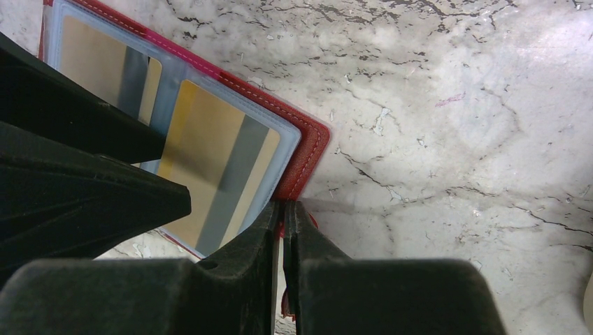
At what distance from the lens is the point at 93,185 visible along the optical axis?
0.10 meters

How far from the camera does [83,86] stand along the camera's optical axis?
0.15 metres

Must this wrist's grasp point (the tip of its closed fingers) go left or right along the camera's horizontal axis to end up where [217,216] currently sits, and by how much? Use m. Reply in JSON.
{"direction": "left", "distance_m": 0.036}

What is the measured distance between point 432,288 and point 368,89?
106 mm

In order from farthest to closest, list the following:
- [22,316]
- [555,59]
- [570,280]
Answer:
[570,280] > [555,59] > [22,316]

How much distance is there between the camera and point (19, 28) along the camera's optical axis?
0.549ft

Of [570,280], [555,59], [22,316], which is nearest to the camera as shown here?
[22,316]

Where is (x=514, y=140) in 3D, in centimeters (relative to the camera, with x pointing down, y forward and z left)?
(-1.1, 11.6, -8.4)

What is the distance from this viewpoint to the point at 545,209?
0.12m

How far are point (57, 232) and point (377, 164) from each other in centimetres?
12.3

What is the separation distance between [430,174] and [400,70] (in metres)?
0.05

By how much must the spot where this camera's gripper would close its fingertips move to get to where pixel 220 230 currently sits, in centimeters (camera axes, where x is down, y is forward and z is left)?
(1.4, 1.2, 3.5)

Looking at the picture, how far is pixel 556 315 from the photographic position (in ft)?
0.44

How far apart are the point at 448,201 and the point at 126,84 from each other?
0.16m

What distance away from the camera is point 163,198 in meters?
0.12

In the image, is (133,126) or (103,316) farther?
(133,126)

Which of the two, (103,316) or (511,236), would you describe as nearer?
(103,316)

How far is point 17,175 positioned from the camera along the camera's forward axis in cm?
8.2

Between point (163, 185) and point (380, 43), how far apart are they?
0.10 m

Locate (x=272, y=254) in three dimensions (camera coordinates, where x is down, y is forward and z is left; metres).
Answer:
(0.027, 0.096, 0.008)

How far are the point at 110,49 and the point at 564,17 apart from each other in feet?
0.60

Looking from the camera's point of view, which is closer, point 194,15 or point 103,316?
point 103,316

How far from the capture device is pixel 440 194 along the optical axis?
0.430 feet

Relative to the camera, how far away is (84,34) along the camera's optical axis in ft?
0.47

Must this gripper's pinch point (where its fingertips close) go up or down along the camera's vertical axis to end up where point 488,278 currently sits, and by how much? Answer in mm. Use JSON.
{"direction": "down", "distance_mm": 32}

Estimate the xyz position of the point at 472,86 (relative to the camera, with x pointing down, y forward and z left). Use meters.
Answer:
(-0.032, 0.115, -0.066)

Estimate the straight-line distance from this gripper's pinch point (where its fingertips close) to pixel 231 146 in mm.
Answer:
39
